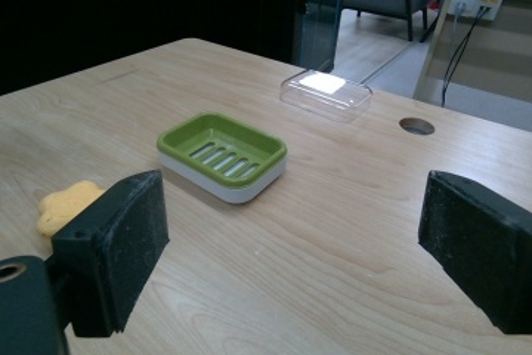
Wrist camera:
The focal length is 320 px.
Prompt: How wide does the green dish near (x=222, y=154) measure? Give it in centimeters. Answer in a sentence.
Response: The estimated width of the green dish near (x=222, y=154) is 13.4 cm.

